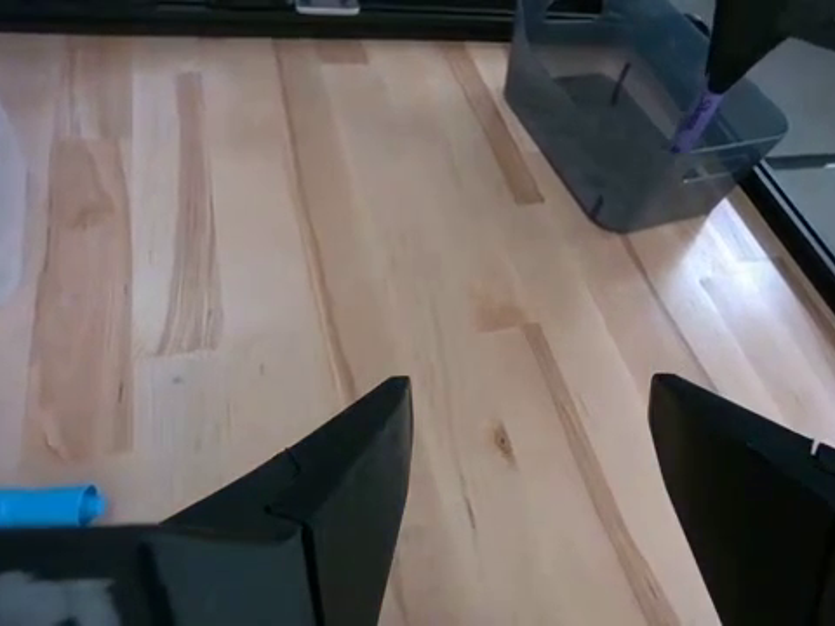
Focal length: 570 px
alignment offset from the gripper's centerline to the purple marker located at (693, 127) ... right by 5.3 inches, then up by 1.4 inches
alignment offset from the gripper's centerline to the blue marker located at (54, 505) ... left by 7.3 inches, then down by 3.8 inches
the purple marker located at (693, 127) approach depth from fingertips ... 13.2 inches
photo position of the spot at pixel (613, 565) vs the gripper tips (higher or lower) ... lower
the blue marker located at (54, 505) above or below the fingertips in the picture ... below
